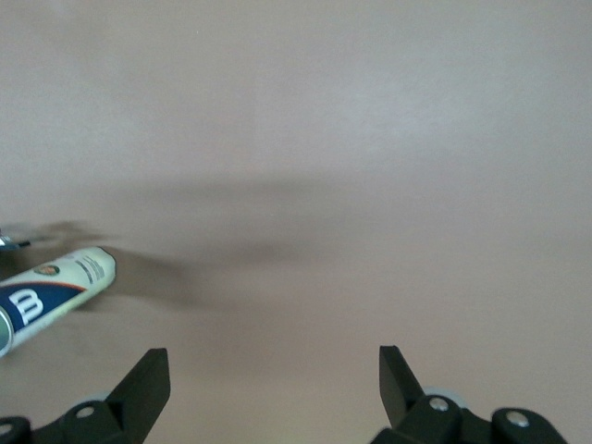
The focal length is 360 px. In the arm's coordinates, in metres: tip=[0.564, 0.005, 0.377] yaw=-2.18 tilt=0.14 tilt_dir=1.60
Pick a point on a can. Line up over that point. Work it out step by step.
Can: at (40, 295)
Where the gripper would land: (317, 212)
Gap right in the picture ≈ -0.326 m
Gap up in the picture ≈ -0.075 m
Picture right, in the arm's axes = (cos(yaw), sin(yaw)) = (cos(-2.18), sin(-2.18)) = (-0.572, -0.820)
Picture up, in the arm's axes = (-sin(yaw), cos(yaw)) = (0.820, -0.572)
Move = gap right × picture right + gap up × picture up = -0.326 × (-0.572, -0.820) + (-0.075) × (0.820, -0.572) = (0.125, 0.310) m
Target = tip + move = (0.564, 0.005) + (0.125, 0.310) = (0.689, 0.315) m
Distance to move = √(0.125² + 0.310²) = 0.334 m
Already lined up (within 0.02 m)? 0.334 ≥ 0.02, so no
